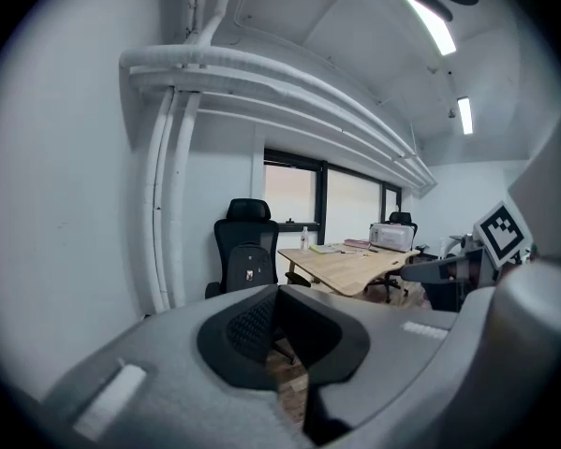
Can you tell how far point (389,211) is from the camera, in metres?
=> 2.795 m
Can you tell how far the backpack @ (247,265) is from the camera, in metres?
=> 0.992 m
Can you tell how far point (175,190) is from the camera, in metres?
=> 0.761 m
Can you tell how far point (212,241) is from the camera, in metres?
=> 1.108 m
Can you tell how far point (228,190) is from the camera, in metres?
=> 1.121 m
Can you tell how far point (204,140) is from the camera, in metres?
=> 0.980 m
